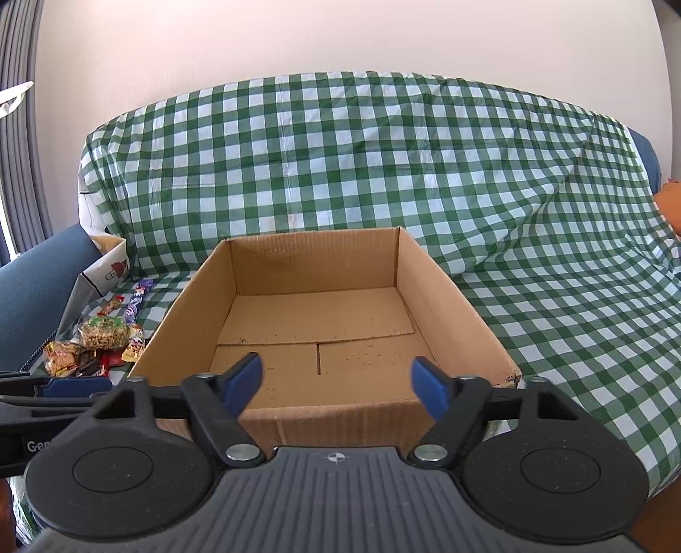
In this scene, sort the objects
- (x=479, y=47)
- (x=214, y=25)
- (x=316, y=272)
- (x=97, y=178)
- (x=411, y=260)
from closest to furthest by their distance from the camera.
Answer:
(x=411, y=260), (x=316, y=272), (x=97, y=178), (x=214, y=25), (x=479, y=47)

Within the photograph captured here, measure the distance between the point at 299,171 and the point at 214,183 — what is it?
0.19m

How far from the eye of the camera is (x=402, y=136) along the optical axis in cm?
64.4

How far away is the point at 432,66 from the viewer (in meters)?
0.71

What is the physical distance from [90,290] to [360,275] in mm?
553

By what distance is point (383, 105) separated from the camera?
0.63 metres

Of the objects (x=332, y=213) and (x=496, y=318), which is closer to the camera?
(x=496, y=318)

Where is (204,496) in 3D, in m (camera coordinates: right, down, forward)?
(-0.023, 0.037, 0.043)

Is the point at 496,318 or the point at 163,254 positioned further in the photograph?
the point at 163,254

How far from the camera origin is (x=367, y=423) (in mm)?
176

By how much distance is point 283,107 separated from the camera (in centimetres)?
61.5

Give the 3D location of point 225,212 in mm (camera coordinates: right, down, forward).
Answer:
(-235, -153, 628)

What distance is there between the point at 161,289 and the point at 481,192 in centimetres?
73.2

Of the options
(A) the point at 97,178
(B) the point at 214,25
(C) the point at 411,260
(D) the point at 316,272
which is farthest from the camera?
(B) the point at 214,25

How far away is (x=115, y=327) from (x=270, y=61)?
29.20 inches

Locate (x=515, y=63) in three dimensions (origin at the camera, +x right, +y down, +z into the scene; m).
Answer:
(0.565, -0.705, 0.704)

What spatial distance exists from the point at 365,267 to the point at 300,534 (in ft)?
1.52

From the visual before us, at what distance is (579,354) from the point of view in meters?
0.36

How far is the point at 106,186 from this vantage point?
0.57m

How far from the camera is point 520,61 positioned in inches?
27.59

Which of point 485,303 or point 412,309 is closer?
point 412,309

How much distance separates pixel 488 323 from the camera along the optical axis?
0.46 meters

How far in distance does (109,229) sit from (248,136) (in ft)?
1.25
